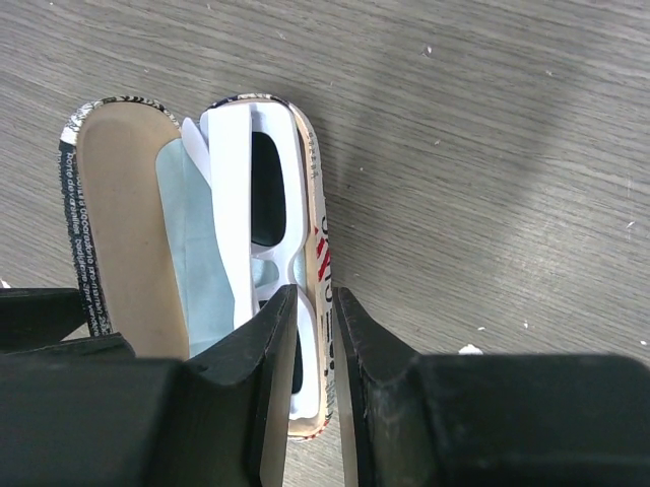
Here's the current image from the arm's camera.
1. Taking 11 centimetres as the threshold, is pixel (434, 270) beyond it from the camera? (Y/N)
Y
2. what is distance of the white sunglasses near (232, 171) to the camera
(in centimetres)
approx. 14.8 centimetres
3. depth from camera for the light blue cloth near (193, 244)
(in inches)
approx. 6.5 inches
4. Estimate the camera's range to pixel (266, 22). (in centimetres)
approx. 16.7 centimetres
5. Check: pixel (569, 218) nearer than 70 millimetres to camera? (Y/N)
N
